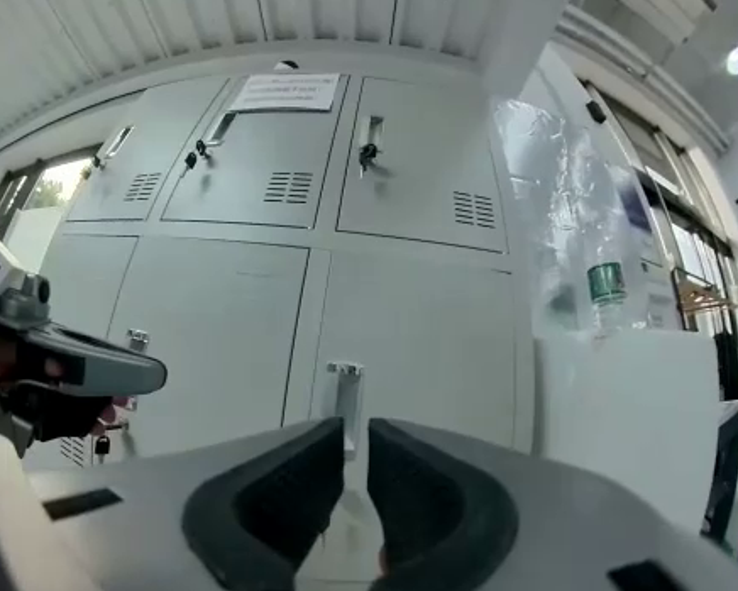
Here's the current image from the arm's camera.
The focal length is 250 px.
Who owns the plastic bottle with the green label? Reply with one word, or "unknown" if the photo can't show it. Unknown
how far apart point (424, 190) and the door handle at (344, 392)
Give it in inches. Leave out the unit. 12.0
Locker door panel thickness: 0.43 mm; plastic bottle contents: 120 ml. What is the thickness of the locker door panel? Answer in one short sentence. The locker door panel is 0.43 mm thick.
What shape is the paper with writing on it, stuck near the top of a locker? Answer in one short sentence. The paper is rectangular.
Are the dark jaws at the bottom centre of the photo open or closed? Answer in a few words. Slightly open, nearly closed.
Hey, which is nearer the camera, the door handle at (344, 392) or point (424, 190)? door handle at (344, 392)
